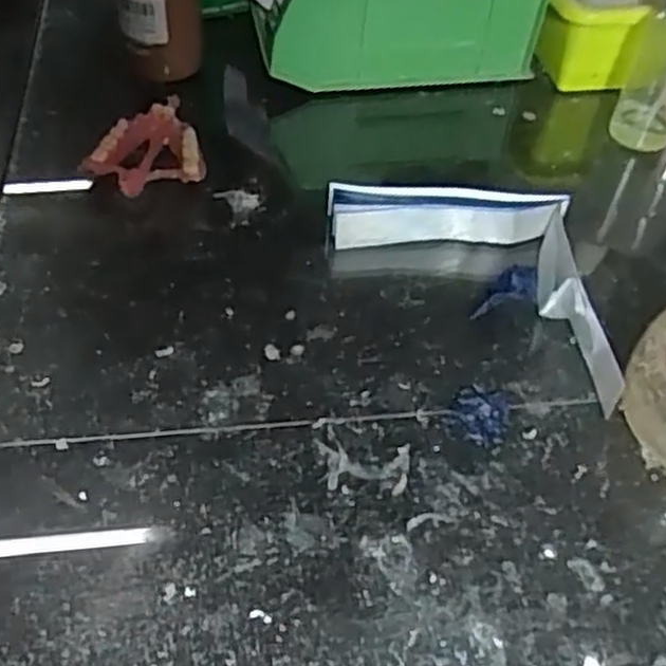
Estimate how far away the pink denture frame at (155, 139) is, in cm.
43.8
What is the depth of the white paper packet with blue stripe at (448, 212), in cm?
39.6
